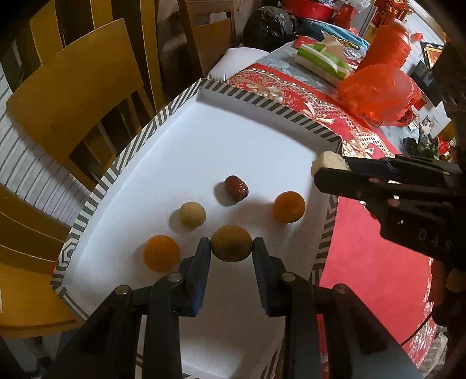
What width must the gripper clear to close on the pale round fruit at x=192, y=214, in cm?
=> 2.5 centimeters
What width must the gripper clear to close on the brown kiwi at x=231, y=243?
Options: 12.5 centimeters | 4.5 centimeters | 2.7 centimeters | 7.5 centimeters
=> 2.7 centimeters
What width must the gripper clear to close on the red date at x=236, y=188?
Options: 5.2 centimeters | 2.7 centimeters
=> 2.7 centimeters
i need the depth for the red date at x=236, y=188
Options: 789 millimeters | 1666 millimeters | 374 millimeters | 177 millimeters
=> 177 millimeters
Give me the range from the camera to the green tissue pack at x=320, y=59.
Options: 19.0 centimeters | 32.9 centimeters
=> 32.9 centimeters
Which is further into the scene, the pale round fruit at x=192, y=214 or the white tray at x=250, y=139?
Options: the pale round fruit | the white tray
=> the white tray
